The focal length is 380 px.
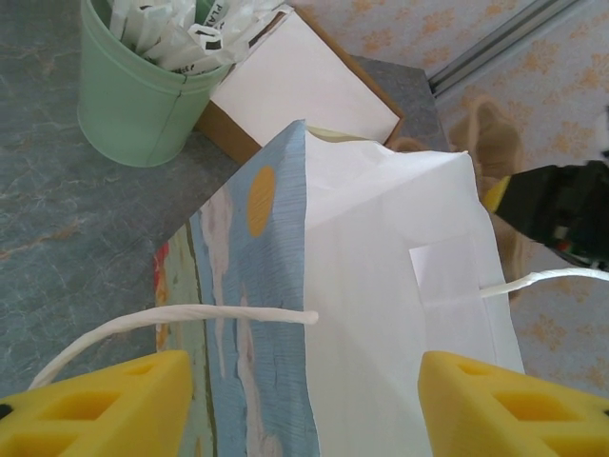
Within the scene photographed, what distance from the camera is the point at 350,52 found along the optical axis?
59.4 cm

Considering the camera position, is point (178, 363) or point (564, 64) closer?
point (178, 363)

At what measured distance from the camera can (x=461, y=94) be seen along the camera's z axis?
709 mm

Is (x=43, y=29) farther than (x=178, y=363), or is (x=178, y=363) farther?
(x=43, y=29)

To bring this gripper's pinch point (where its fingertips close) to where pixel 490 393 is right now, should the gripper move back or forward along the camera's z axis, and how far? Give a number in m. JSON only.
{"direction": "back", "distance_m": 0.024}

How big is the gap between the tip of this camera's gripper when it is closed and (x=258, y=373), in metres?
0.07

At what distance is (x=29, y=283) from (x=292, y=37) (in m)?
0.39

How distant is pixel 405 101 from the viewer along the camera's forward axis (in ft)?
2.10

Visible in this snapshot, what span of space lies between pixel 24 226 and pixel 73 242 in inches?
1.53

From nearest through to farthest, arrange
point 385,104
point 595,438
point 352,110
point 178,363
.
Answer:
point 595,438 → point 178,363 → point 352,110 → point 385,104

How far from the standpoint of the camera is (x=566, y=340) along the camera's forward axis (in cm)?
58.9

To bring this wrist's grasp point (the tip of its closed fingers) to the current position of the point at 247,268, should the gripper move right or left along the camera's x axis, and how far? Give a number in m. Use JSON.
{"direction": "left", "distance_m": 0.024}

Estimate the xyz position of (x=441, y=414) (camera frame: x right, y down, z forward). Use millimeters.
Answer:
(31, 41, 81)

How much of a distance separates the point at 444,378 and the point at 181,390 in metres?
0.06

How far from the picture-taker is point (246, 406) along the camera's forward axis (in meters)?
0.16

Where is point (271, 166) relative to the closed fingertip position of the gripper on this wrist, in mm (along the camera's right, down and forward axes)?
(-13, -60, 58)

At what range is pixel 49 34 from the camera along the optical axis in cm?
36.4

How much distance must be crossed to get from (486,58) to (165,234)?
605 millimetres

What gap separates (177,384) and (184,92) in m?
0.23

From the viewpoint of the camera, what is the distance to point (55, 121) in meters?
0.35

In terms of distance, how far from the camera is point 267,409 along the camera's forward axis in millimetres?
144

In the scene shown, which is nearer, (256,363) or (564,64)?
(256,363)

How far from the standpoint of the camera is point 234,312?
125 millimetres

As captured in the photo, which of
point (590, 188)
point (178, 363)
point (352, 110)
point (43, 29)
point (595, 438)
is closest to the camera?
point (595, 438)

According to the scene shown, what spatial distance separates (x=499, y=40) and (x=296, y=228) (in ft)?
2.17

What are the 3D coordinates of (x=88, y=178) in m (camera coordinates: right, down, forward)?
(-0.198, -0.048, 0.349)

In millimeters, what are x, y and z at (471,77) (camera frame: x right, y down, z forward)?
(313, -277, 677)
